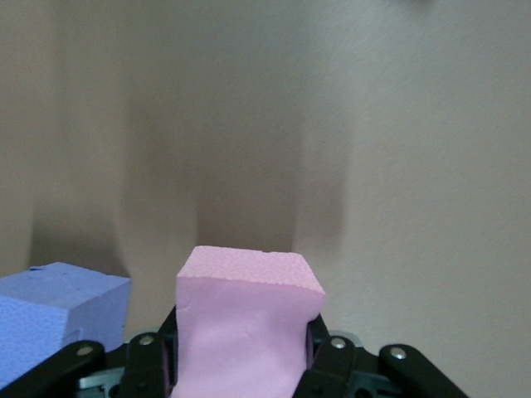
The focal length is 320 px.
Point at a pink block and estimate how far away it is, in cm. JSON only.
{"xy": [246, 278], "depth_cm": 12.6}
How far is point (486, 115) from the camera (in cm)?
19.7
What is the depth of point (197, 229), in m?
0.216
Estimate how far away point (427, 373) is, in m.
0.097
